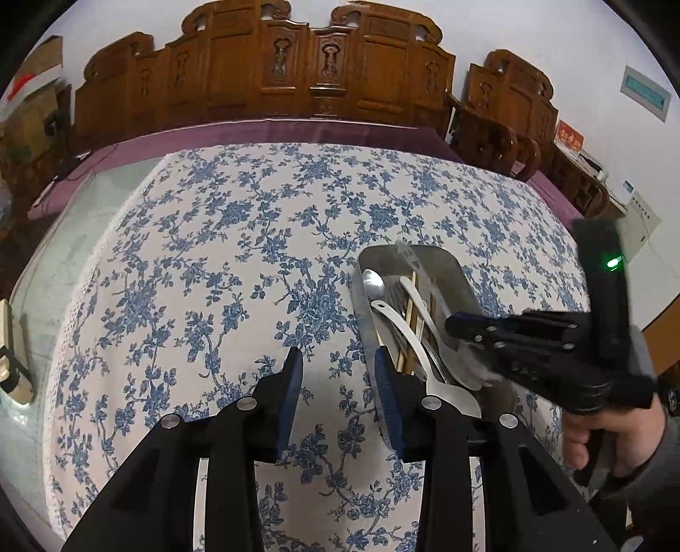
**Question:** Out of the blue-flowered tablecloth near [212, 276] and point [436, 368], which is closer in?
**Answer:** Point [436, 368].

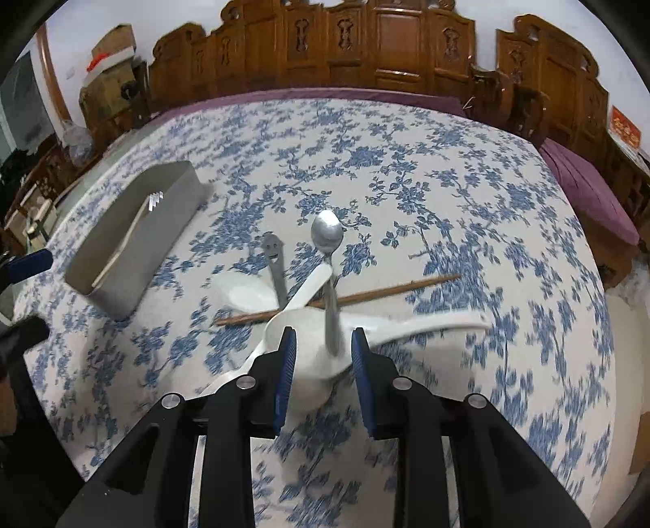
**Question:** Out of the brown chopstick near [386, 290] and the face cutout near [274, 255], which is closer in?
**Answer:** The brown chopstick.

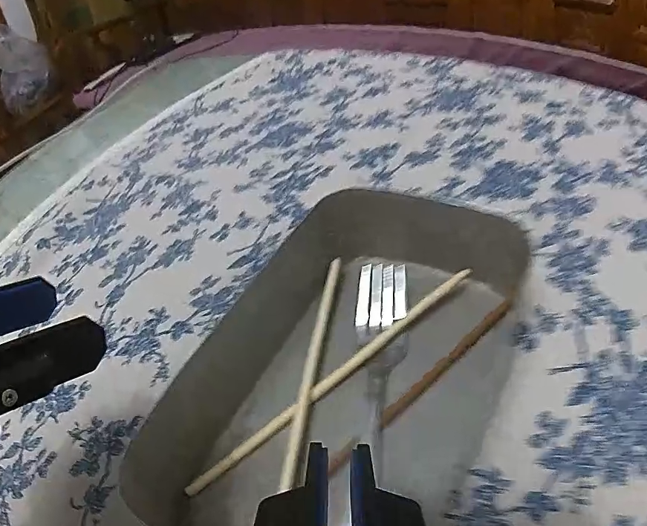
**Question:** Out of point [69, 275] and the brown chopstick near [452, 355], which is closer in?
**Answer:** The brown chopstick near [452, 355].

